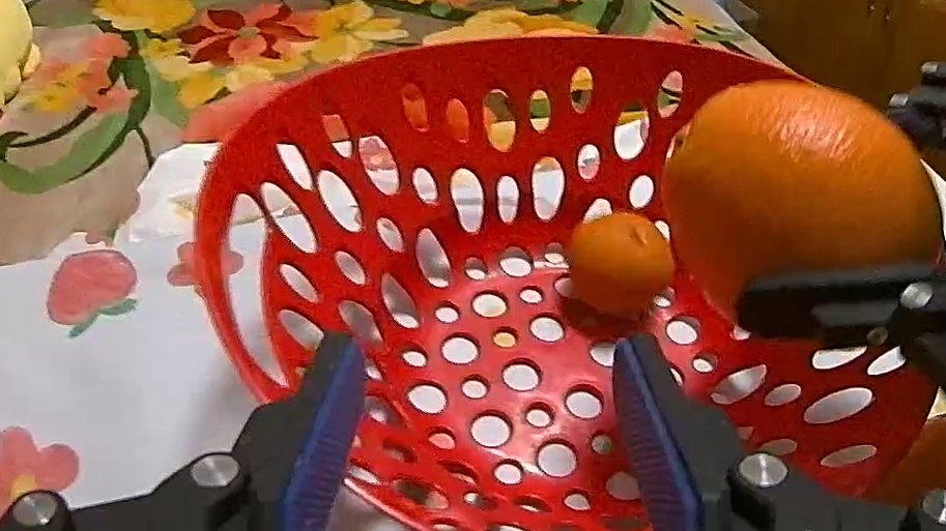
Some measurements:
Edge to edge, how wide is the small orange @ column 620, row 267? (Unit: m)
If something is missing from the image, reply "skip". Answer: 0.043
Find a red perforated basket. Give the pixel, then the depth in m. If something is missing from the image, reply "skip". Answer: column 250, row 169, 0.192 m
